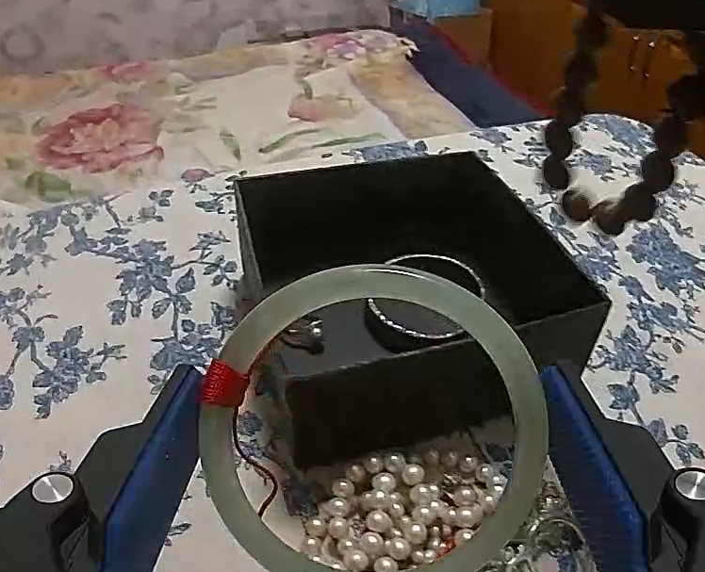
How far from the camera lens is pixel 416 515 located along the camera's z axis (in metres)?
0.188

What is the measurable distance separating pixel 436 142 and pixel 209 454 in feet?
1.180

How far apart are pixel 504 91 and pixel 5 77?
1176mm

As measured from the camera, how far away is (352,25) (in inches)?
83.71

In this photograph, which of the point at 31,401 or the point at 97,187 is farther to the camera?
the point at 97,187

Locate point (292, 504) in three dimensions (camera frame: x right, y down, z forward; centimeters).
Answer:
(-2.3, 8.3, 20.7)

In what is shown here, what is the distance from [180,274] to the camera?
0.305m

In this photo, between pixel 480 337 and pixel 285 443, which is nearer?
pixel 480 337

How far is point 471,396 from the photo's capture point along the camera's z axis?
0.217m

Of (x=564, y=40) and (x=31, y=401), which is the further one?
(x=564, y=40)

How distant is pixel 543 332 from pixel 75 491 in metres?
0.171

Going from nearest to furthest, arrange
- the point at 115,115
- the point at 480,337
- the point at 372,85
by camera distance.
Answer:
the point at 480,337
the point at 115,115
the point at 372,85

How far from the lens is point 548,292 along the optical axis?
0.251 m

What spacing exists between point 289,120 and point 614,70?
0.974m

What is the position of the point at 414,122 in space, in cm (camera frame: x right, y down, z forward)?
(11.8, -31.1, 107.7)

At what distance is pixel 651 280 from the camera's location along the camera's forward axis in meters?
0.311

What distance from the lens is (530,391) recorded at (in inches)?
4.43

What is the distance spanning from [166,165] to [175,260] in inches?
27.09

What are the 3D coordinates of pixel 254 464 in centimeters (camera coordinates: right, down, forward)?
(-3.9, 7.1, 21.9)

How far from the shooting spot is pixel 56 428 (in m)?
0.224

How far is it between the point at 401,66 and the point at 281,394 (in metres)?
1.220

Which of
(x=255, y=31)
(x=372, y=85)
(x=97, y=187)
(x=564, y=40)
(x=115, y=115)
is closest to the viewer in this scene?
(x=97, y=187)

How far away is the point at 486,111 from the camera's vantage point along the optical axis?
1.140 meters
